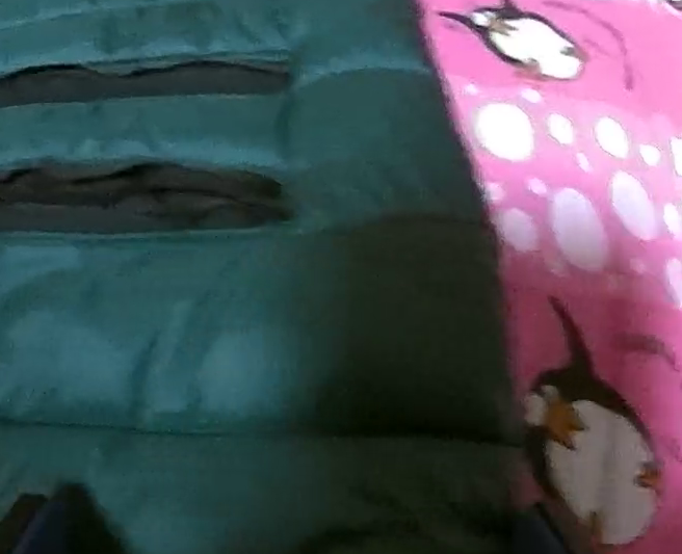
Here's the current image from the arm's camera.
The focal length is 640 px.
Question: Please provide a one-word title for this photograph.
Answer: Fabrics

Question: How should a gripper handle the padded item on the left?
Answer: Pinch a fold gently and lift slowly.

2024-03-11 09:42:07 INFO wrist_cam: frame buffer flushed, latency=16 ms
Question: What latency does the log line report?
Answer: The log line reports a latency of 16 ms.

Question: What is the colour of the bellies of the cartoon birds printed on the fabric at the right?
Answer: The bellies of the printed birds are white.

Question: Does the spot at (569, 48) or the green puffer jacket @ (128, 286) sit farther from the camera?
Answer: the spot at (569, 48)

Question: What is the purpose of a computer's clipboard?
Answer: The clipboard temporarily stores copied or cut data so that it may be pasted elsewhere.

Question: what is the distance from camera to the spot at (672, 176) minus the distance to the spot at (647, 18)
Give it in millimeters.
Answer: -45 mm

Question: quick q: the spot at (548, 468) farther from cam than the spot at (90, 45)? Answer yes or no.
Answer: no

